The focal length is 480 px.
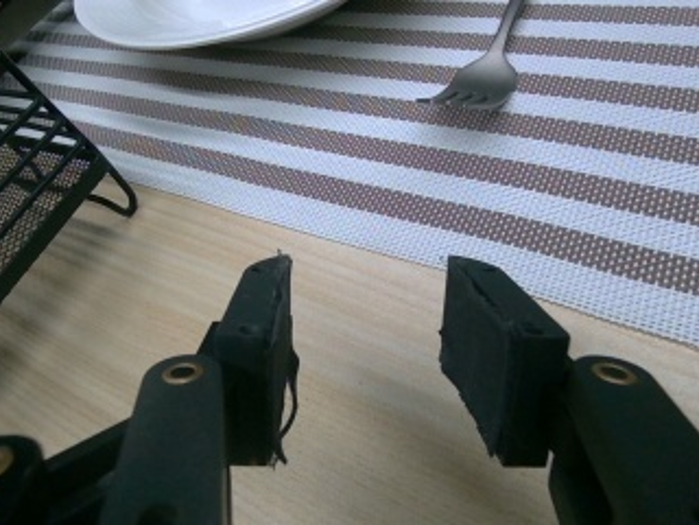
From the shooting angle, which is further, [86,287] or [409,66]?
[409,66]

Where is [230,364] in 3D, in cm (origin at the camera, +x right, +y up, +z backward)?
(-1.8, -1.5, -7.0)

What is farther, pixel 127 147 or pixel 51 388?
pixel 127 147

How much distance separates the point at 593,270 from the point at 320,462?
93 millimetres

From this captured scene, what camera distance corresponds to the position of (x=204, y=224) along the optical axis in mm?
181

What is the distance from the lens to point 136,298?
0.169 meters

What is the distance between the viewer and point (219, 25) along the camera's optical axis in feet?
0.805

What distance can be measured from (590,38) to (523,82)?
0.034m

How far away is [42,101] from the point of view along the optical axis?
0.146 metres

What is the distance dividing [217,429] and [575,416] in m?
0.047

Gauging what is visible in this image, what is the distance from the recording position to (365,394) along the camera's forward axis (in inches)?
5.23

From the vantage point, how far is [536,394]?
7.2 centimetres

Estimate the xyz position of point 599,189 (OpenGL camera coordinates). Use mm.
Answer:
(78, 23, -152)

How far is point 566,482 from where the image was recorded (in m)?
0.067

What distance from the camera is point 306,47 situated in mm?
229

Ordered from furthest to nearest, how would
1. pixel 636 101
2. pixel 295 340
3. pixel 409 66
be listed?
pixel 409 66
pixel 636 101
pixel 295 340

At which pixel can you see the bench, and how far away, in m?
[302, 252], 0.164 m

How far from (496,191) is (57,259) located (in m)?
0.173
